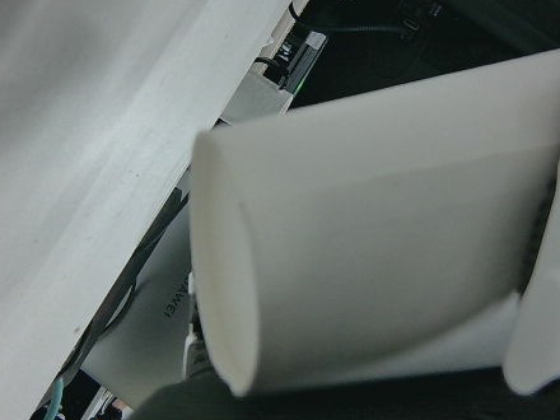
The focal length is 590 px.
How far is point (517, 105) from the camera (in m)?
0.110
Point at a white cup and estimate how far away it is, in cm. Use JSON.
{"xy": [374, 218], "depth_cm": 10.5}
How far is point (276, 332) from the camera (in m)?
0.107
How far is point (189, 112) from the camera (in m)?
0.332
